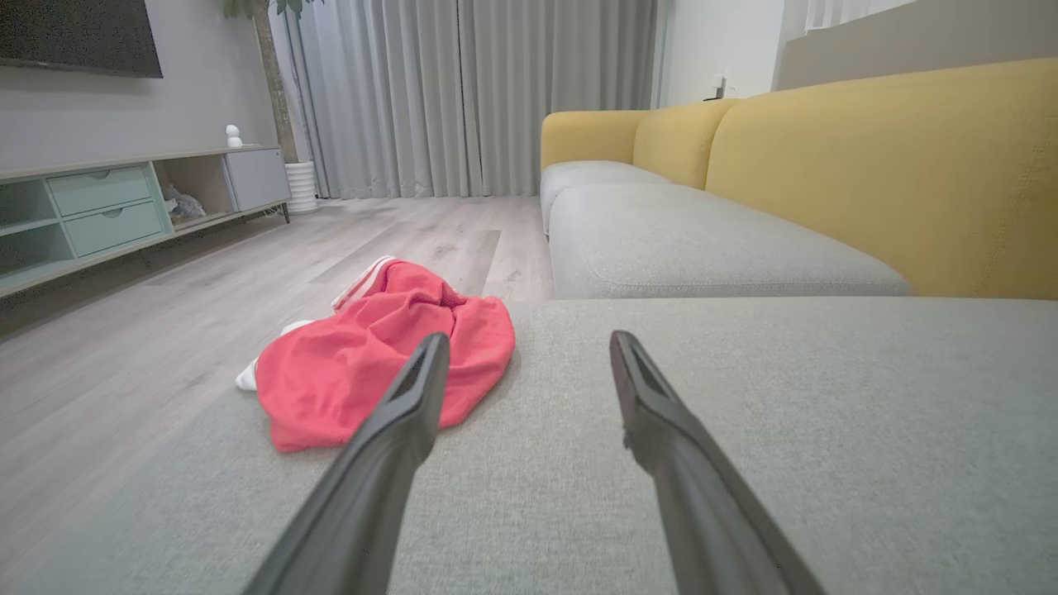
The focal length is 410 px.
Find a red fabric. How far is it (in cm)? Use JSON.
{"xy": [328, 366], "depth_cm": 30.8}
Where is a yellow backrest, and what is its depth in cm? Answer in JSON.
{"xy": [902, 162], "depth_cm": 71.9}
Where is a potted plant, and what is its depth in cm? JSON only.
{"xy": [299, 174], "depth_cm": 290.9}
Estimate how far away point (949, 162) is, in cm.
63.1
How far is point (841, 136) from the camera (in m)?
0.873
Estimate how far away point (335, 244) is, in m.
2.225
